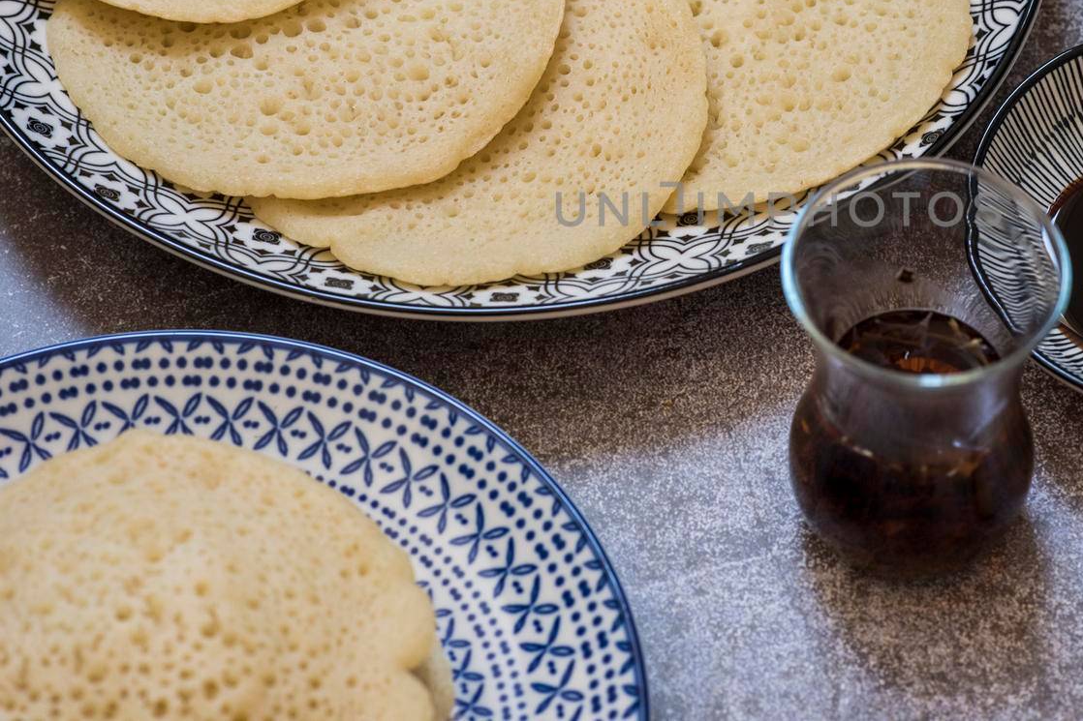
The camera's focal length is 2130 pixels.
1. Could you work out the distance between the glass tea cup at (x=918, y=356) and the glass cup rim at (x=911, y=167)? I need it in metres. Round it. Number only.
0.04
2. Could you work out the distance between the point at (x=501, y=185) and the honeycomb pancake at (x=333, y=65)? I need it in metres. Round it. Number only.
0.05
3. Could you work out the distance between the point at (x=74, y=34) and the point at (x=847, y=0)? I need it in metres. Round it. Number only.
0.18
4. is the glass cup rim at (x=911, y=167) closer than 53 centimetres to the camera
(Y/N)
Y
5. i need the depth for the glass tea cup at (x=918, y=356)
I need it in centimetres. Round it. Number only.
43
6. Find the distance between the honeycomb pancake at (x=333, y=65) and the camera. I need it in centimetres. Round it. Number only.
47
